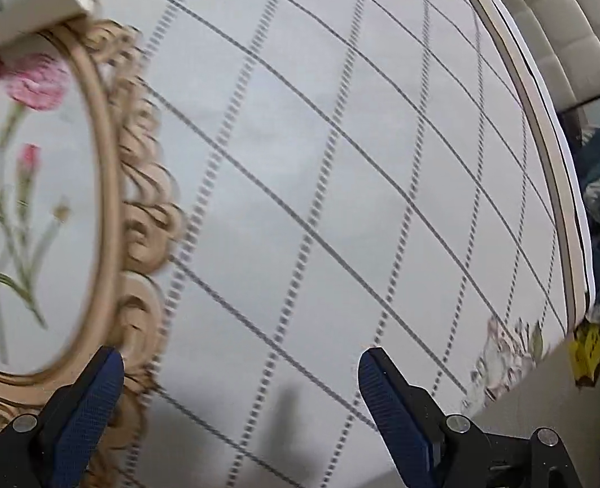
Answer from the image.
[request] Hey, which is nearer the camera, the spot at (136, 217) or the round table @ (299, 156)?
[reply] The spot at (136, 217).
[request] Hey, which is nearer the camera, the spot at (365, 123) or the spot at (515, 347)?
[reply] The spot at (365, 123).
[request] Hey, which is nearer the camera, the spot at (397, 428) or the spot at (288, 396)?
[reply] The spot at (397, 428).
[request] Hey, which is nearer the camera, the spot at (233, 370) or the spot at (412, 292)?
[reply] The spot at (233, 370).
